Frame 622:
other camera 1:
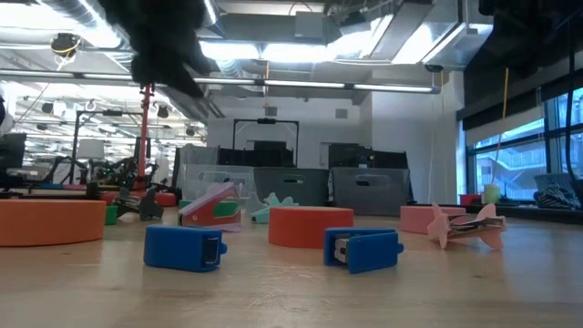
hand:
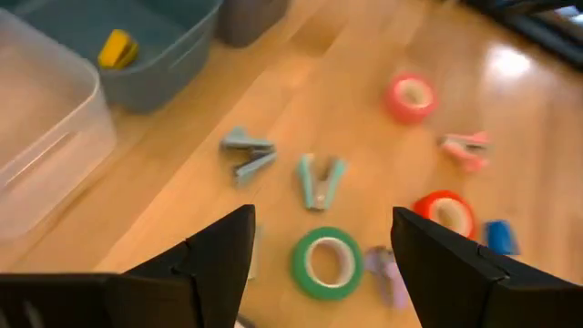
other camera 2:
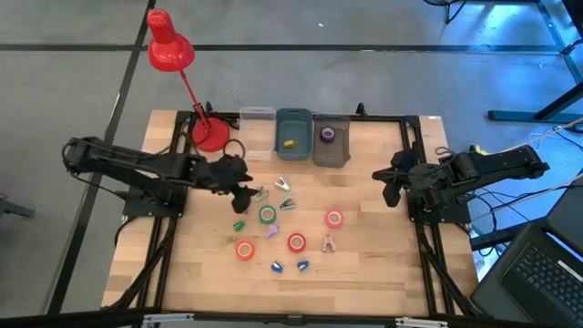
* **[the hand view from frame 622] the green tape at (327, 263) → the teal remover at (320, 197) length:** 62 mm.
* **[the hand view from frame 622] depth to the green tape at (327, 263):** 276 mm.
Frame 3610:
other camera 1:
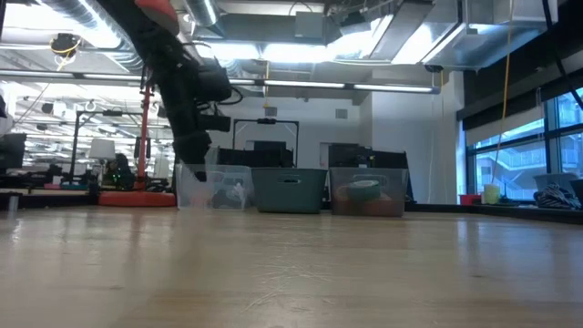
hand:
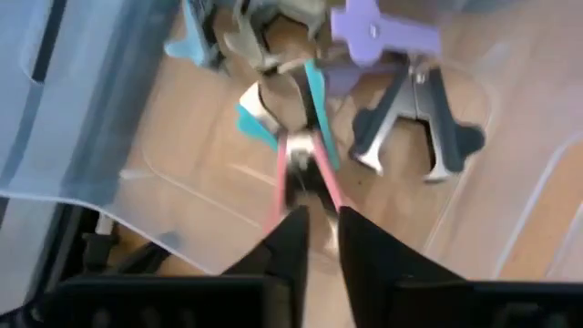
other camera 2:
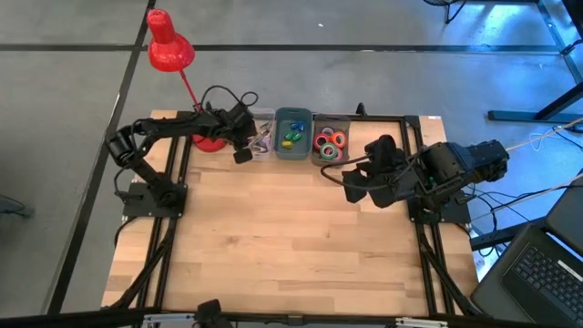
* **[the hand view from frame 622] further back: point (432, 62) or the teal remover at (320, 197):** Point (432, 62).
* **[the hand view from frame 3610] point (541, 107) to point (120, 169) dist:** 223 mm.
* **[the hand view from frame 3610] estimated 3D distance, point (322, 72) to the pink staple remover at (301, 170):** 43 mm.
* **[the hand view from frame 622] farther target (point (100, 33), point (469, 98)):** Point (469, 98).
